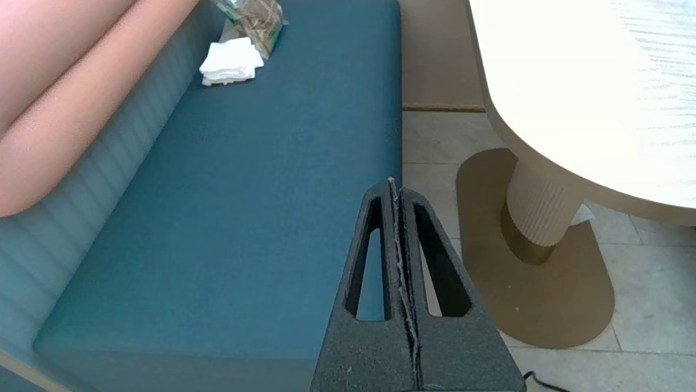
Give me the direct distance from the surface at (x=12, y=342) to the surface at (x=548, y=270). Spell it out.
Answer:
one hundred nineteen centimetres
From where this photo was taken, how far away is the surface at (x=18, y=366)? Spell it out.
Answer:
sixty-two centimetres
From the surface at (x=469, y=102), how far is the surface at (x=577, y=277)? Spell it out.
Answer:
eighty-two centimetres
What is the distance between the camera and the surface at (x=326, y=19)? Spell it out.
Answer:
one hundred twenty-four centimetres
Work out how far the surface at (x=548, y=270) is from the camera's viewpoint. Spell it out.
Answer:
one hundred fourteen centimetres
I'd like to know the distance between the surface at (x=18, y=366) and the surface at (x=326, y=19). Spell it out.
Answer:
one hundred ten centimetres
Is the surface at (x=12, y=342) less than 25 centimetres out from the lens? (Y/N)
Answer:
N
